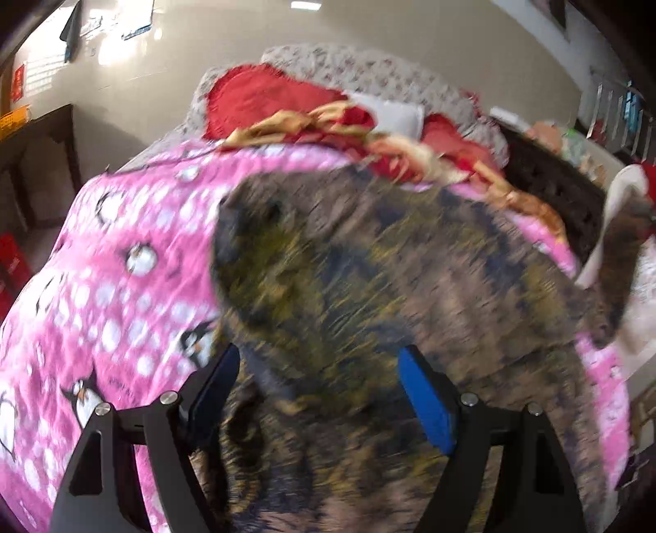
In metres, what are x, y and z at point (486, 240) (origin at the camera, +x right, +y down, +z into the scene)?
(0.201, -0.047, 0.248)

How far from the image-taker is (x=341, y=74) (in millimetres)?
649

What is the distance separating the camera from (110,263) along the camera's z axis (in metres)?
0.170

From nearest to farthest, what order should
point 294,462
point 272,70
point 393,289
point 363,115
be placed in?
point 294,462 → point 393,289 → point 363,115 → point 272,70

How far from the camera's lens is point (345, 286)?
20.0 centimetres

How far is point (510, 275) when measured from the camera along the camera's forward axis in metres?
0.229

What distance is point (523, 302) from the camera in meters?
0.212

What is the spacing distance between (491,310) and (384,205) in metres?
0.156

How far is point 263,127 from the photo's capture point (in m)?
0.301

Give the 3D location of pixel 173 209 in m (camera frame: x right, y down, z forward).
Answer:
(-0.150, -0.074, 0.224)

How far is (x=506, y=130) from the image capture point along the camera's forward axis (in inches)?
34.91

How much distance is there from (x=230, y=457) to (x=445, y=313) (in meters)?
0.197

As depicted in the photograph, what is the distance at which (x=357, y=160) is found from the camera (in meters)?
0.330

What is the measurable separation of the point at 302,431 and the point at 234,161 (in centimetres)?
29.9

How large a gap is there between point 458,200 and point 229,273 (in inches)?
11.85

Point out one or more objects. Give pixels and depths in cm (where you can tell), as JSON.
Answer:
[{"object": "dark wooden headboard", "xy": [549, 192]}, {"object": "pink penguin blanket", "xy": [123, 287], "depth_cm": 16.1}]

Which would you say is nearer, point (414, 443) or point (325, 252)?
point (414, 443)

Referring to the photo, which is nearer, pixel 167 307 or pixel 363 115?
pixel 167 307
